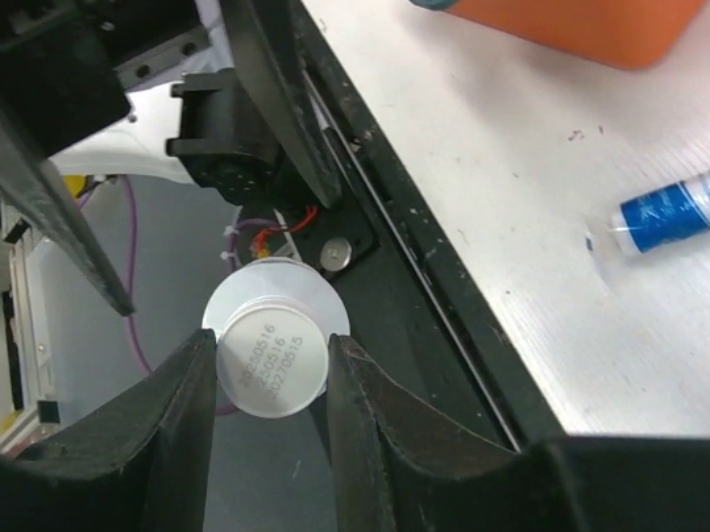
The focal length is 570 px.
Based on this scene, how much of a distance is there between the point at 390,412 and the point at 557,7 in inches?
12.98

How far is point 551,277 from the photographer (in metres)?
0.390

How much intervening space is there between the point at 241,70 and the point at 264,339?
10.3 centimetres

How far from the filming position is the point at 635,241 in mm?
343

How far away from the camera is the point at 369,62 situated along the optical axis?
1.728 ft

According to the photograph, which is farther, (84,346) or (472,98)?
(84,346)

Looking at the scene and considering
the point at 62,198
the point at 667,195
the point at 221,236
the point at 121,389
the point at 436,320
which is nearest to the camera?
the point at 62,198

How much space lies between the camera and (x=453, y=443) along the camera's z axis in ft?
0.257

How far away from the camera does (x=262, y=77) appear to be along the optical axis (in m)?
0.180

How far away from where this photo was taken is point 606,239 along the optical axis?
1.227ft

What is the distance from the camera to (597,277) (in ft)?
1.227

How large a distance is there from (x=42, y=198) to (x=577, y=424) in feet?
1.067

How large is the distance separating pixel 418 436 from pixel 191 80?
0.390 metres

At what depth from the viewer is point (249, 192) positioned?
442 mm

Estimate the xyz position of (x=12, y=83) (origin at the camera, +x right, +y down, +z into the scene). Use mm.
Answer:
(-105, -56, 163)

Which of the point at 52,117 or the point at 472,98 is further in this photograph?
the point at 472,98

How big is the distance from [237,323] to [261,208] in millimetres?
427

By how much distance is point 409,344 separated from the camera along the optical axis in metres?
0.437

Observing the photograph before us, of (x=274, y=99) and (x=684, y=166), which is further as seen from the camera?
(x=684, y=166)

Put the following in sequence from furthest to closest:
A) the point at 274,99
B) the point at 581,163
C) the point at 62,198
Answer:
1. the point at 581,163
2. the point at 274,99
3. the point at 62,198

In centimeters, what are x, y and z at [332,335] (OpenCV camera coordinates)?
(-0.6, 1.7, 13.8)

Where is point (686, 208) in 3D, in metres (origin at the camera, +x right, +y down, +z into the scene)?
(0.176, -0.031, 0.328)

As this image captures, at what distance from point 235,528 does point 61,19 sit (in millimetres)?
449
